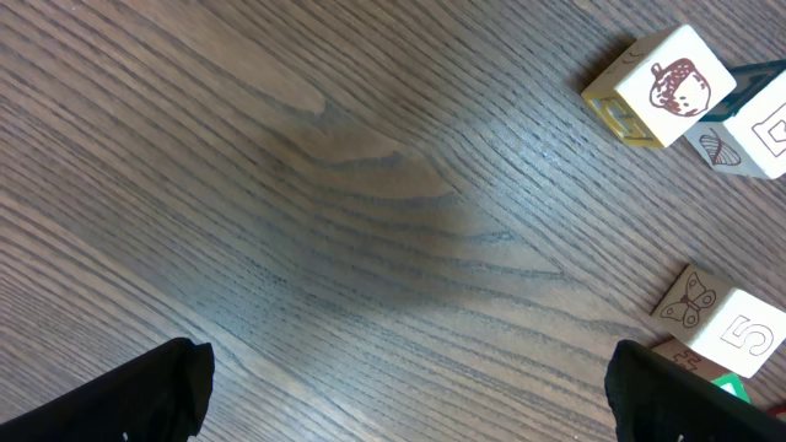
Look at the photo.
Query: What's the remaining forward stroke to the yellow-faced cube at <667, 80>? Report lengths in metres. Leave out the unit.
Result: 0.075
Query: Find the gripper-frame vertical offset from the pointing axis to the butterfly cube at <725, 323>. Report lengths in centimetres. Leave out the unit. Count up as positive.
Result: -3.4
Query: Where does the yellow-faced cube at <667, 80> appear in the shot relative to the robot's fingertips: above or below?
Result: above
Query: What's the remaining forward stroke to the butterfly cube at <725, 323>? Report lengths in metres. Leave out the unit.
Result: 0.054
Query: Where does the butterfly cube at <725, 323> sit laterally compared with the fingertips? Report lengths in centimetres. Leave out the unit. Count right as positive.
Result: +13.4
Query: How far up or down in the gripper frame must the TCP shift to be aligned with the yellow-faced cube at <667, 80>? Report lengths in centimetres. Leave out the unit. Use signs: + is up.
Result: +5.6
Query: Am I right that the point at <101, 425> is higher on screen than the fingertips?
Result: no
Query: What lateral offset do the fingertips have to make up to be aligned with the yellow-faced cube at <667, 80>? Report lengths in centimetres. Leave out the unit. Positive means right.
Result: +9.6
